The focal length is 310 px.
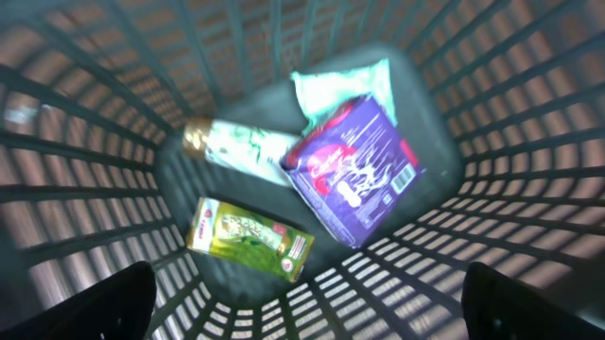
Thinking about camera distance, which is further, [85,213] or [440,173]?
[440,173]

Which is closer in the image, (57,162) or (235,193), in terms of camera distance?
(57,162)

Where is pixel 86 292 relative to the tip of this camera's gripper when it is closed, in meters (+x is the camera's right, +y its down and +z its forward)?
(-0.051, -0.004, -0.022)

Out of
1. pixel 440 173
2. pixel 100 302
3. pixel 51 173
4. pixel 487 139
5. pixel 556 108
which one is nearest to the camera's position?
pixel 100 302

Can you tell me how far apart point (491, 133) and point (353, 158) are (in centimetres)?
16.9

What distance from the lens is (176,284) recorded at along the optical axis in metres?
0.282

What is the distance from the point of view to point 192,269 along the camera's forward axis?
33.0 cm

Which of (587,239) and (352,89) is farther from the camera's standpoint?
(352,89)

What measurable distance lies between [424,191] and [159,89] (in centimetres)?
33.1

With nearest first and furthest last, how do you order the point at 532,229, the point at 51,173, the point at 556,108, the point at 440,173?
the point at 51,173, the point at 532,229, the point at 556,108, the point at 440,173

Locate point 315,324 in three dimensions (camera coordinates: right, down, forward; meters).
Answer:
(0.010, 0.132, 0.263)

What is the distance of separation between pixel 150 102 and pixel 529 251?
33.6cm

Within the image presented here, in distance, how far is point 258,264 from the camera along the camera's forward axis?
0.347m

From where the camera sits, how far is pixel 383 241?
14.38 inches

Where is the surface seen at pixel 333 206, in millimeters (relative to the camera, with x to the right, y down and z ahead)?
(30, 36, 310)

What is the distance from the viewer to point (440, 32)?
1.133 ft

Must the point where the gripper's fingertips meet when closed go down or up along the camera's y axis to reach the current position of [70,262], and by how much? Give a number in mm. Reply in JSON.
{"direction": "down", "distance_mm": 20}

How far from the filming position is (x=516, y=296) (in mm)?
69

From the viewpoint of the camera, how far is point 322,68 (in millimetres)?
391

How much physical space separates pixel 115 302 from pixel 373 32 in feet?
1.252

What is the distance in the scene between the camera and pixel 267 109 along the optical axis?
0.388m

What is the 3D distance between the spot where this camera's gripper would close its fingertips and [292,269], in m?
0.245

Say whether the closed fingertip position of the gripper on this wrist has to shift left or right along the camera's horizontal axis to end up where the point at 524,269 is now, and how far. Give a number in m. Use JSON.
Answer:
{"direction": "right", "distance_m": 0.148}

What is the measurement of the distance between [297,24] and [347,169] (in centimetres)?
14.9

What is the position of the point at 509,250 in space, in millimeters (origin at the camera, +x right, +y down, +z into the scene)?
(156, 61, 230)

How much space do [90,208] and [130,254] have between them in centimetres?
4.7

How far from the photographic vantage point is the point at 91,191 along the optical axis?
226mm
